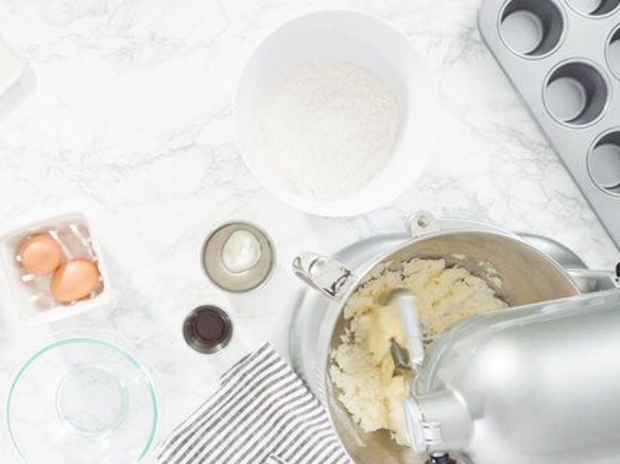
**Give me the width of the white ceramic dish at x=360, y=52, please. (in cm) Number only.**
18.7

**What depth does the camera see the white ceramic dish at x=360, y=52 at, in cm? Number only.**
119.7

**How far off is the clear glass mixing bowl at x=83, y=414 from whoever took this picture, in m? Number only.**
1.297

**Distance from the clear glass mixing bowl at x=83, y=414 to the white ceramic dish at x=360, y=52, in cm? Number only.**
45.2

